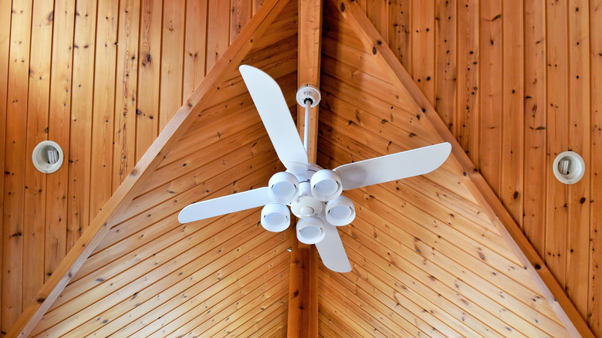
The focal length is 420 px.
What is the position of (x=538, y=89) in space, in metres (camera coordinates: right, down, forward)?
(1.13, -0.38, 1.99)

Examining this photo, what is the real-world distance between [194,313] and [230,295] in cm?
32

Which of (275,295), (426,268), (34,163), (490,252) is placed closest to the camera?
(34,163)

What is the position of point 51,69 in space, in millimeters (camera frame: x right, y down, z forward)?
(-1147, -459, 1912)

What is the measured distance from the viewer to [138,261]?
2.55m

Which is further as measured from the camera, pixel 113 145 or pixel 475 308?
pixel 475 308

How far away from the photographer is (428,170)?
1.57 meters

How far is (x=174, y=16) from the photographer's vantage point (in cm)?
201

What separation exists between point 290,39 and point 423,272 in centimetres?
174

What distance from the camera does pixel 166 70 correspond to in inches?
78.5

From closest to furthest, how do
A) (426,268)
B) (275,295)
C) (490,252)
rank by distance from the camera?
(490,252) < (426,268) < (275,295)

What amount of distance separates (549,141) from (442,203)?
641 millimetres

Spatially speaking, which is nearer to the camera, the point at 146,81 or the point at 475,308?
the point at 146,81

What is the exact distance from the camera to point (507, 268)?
2193 mm

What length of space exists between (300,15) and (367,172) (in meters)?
0.97

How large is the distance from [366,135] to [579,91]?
112 cm

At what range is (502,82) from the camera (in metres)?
2.02

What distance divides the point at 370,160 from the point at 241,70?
0.57m

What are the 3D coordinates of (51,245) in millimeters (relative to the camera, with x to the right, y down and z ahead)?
(-1165, 355, 1942)

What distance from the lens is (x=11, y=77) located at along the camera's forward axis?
1883 millimetres

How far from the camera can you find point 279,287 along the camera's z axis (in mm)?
3934

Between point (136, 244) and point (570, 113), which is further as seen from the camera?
point (136, 244)

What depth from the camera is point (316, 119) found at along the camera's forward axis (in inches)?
102
